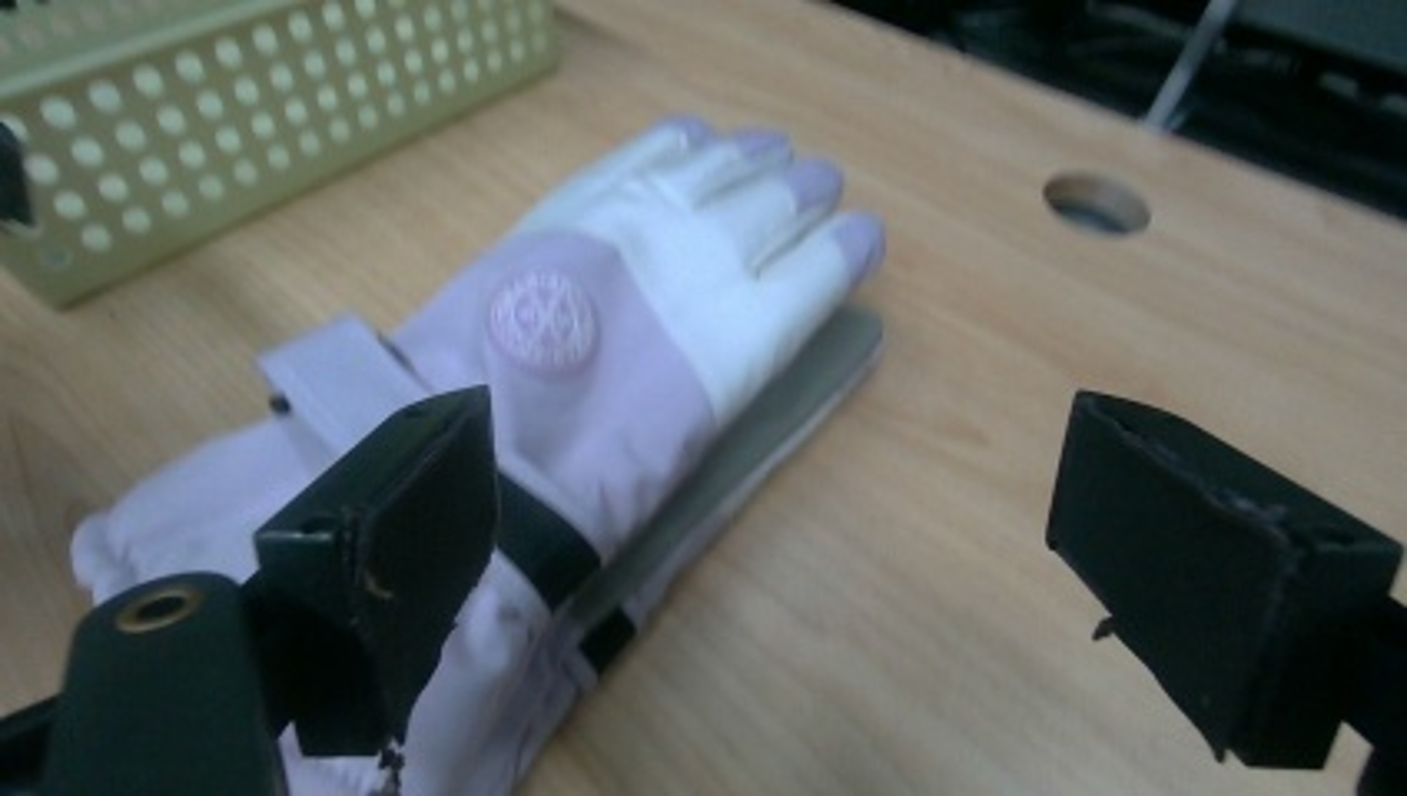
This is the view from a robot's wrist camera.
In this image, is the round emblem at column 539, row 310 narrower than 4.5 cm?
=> Yes
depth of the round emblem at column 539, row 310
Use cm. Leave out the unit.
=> 18.6
